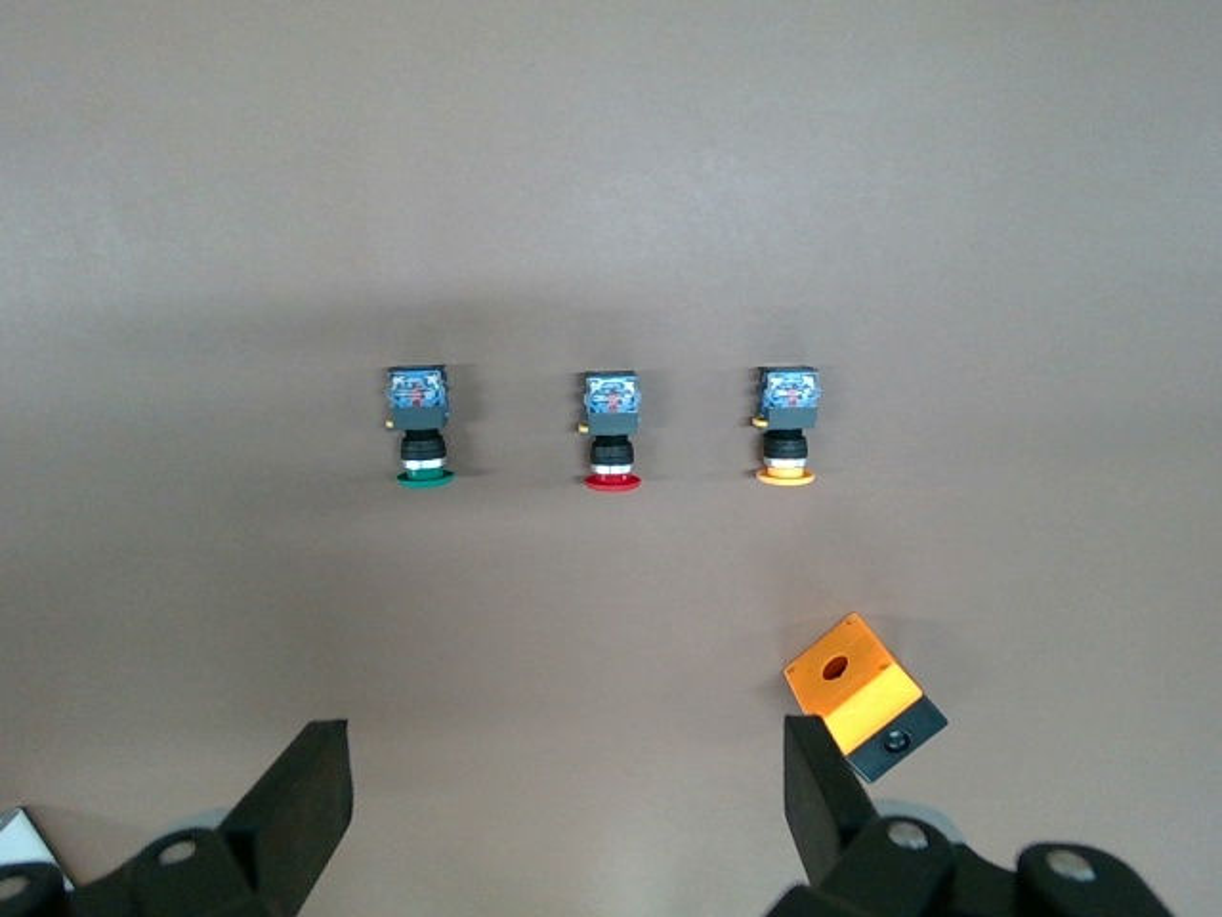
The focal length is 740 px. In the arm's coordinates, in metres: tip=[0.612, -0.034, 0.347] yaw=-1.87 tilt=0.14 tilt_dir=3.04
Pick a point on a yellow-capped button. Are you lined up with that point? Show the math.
Yellow-capped button: pixel (785, 430)
Going straight down, the gripper lands at: (579, 426)
Gap right in the image: about 0.137 m
Gap up in the image: about -0.005 m
Image right, in the arm's axes = (cos(yaw), sin(yaw)) = (cos(-1.87), sin(-1.87)) = (-0.295, -0.956)
Image up, in the arm's axes = (-sin(yaw), cos(yaw)) = (0.956, -0.295)
Move = gap right * image right + gap up * image up = 0.137 * (-0.295, -0.956) + (-0.005) * (0.956, -0.295) = (-0.045, -0.129) m
Goal = tip + move = (0.612, -0.034) + (-0.045, -0.129) = (0.567, -0.163) m
Distance to move = sqrt((-0.045)^2 + (-0.129)^2) = 0.137 m
Lined up (within 0.02 m)? 0.137 >= 0.02, so no
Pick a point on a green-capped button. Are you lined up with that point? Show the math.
Green-capped button: pixel (419, 430)
Going straight down, the gripper lands at: (579, 426)
Gap right in the image: about -0.104 m
Gap up in the image: about -0.001 m
Image right, in the arm's axes = (cos(yaw), sin(yaw)) = (cos(-1.87), sin(-1.87)) = (-0.295, -0.956)
Image up, in the arm's axes = (-sin(yaw), cos(yaw)) = (0.956, -0.295)
Move = gap right * image right + gap up * image up = -0.104 * (-0.295, -0.956) + (-0.001) * (0.956, -0.295) = (0.030, 0.100) m
Goal = tip + move = (0.612, -0.034) + (0.030, 0.100) = (0.642, 0.066) m
Distance to move = sqrt(0.030^2 + 0.100^2) = 0.104 m
Lined up (within 0.02 m)? 0.104 >= 0.02, so no
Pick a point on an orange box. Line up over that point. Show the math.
Orange box: pixel (863, 692)
Going straight down, the gripper lands at: (579, 426)
Gap right in the image: about 0.184 m
Gap up in the image: about -0.171 m
Image right, in the arm's axes = (cos(yaw), sin(yaw)) = (cos(-1.87), sin(-1.87)) = (-0.295, -0.956)
Image up, in the arm's axes = (-sin(yaw), cos(yaw)) = (0.956, -0.295)
Move = gap right * image right + gap up * image up = 0.184 * (-0.295, -0.956) + (-0.171) * (0.956, -0.295) = (-0.218, -0.125) m
Goal = tip + move = (0.612, -0.034) + (-0.218, -0.125) = (0.394, -0.159) m
Distance to move = sqrt((-0.218)^2 + (-0.125)^2) = 0.251 m
Lined up to begin with (within 0.02 m)? 0.251 >= 0.02, so no
